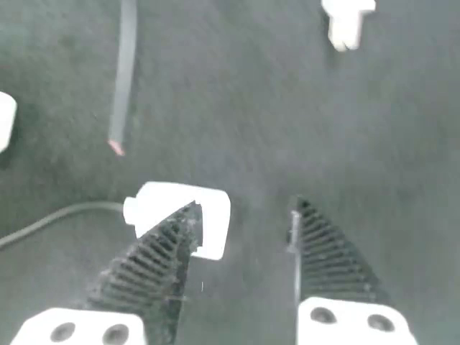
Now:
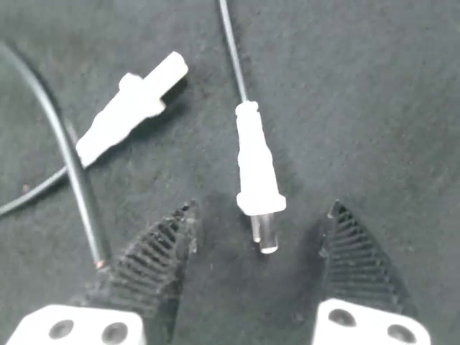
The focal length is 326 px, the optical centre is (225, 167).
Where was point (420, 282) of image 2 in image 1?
[438, 111]
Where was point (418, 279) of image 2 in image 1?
[437, 108]
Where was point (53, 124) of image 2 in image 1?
out of view
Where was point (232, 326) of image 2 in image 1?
[287, 115]
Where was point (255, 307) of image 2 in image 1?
[308, 103]
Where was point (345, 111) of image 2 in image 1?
out of view
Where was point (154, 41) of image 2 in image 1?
out of view
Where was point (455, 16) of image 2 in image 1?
out of view
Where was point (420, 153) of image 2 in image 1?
out of view
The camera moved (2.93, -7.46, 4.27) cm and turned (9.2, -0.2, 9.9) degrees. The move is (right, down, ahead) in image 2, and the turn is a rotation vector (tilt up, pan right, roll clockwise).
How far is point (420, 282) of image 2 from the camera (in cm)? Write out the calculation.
In image 1: (438, 111)
Lens distortion: small
With the camera's turn undone = (438, 111) rotated by (-9.2, 0.2, -9.9) degrees = (427, 129)
Disparity in y = 129 - 282 = -153 px
Pixels from centre = 129 - 167 = -38 px
Depth = (focal length * move down - pixels from centre * move ahead) / disparity = (326 * (-7.46) - (-38) * 4.27) / (-153) = (-2431.96 - (-162.26)) / (-153) = -2269.7 / (-153) = 14.8 cm
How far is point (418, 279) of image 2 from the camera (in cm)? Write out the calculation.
In image 1: (437, 108)
Lens distortion: small
With the camera's turn undone = (437, 108) rotated by (-9.2, 0.2, -9.9) degrees = (425, 126)
Disparity in y = 126 - 279 = -153 px
Pixels from centre = 126 - 167 = -41 px
Depth = (focal length * move down - pixels from centre * move ahead) / disparity = (326 * (-7.46) - (-41) * 4.27) / (-153) = (-2431.96 - (-175.07)) / (-153) = -2256.89 / (-153) = 14.8 cm
